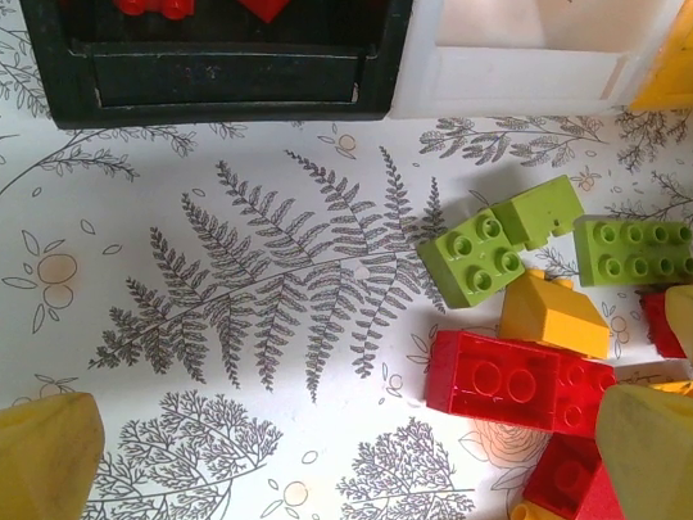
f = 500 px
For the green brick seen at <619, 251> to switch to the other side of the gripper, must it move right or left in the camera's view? Left
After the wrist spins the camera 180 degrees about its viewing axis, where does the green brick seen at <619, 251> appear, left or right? Left
